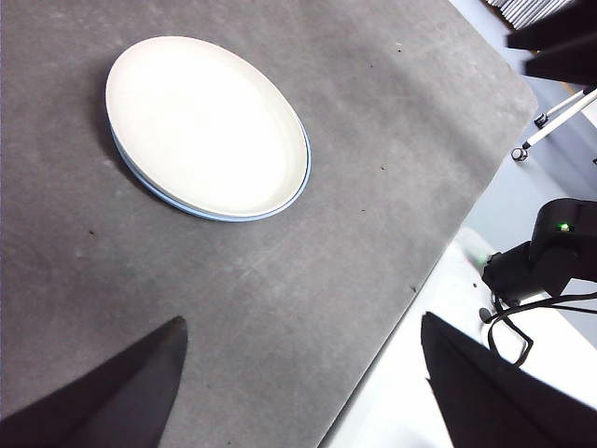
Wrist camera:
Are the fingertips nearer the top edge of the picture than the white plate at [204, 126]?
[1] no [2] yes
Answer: [1] no
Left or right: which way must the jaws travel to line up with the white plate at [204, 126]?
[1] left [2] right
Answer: [1] left
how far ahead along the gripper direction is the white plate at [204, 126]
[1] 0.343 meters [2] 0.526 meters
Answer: [1] 0.343 meters
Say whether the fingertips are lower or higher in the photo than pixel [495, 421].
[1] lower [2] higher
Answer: [2] higher
